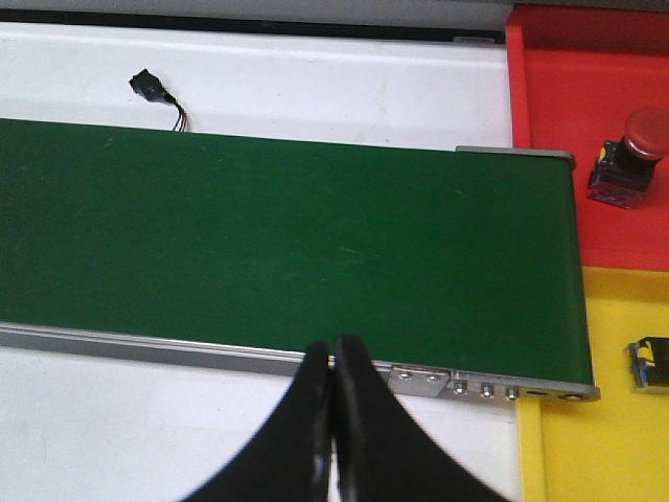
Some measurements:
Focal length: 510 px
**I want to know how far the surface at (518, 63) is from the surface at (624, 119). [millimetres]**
101 mm

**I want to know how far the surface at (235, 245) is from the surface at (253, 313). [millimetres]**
47 mm

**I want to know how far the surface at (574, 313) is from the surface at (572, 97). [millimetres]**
234 mm

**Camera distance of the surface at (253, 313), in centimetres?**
30.6 cm

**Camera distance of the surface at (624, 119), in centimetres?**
43.7 cm

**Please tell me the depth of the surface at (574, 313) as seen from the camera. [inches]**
11.8 in

